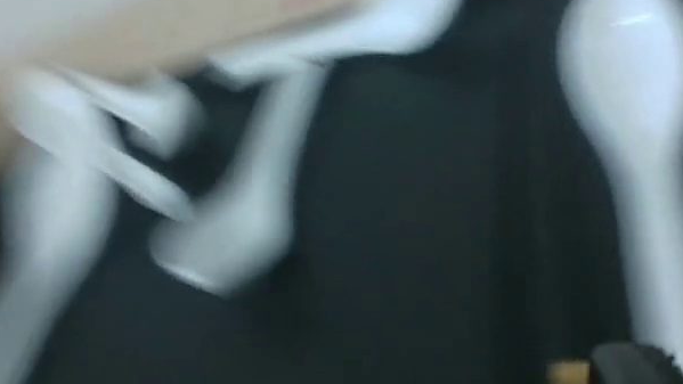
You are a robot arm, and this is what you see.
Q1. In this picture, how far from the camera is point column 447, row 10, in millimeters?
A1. 465 millimeters

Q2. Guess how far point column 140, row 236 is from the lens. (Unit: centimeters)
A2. 49.4 centimeters

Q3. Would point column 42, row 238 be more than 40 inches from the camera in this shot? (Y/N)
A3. N

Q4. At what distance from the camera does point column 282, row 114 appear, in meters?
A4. 0.478 meters

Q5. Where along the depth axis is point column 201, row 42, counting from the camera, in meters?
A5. 0.593 meters

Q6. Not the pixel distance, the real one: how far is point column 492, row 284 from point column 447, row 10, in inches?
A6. 6.2 inches

